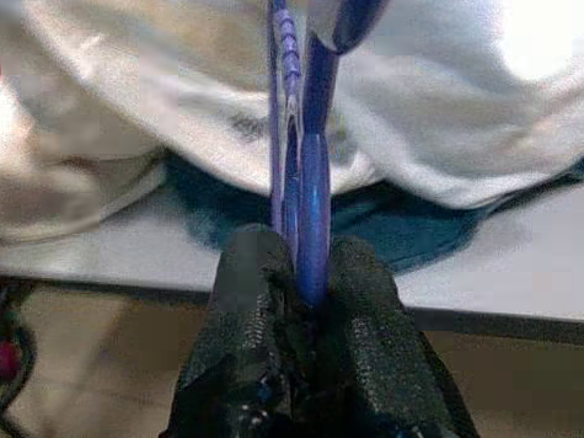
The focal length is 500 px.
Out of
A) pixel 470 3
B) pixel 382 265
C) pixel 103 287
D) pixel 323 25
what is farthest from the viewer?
pixel 103 287

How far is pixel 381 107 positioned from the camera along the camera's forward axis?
8.96 inches

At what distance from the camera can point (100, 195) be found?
348mm

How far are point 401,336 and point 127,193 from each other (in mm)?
315

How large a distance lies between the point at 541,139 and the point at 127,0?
195mm

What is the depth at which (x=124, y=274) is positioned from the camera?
303 mm

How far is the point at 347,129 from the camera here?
235mm

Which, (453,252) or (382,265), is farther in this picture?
(453,252)

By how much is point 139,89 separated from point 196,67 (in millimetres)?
29

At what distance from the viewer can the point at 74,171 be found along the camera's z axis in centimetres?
34.8

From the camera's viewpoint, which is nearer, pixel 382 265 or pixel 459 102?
pixel 382 265

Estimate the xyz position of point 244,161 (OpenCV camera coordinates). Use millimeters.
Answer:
(-25, -29, 247)

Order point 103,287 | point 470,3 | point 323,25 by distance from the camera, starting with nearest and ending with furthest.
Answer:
point 323,25
point 470,3
point 103,287

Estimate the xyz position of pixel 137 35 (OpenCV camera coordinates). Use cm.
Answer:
(-7.1, -8.4, 21.9)

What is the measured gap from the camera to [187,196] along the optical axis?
318 millimetres

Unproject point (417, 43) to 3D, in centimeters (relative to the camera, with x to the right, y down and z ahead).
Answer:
(5.2, -7.4, 20.8)

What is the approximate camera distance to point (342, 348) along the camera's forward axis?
0.208ft

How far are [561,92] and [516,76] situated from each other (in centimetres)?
2.7

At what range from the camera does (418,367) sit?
0.204 ft

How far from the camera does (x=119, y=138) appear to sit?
0.285 meters

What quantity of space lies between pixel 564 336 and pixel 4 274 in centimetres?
35.2

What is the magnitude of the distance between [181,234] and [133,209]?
63 mm

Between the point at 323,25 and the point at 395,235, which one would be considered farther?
the point at 395,235
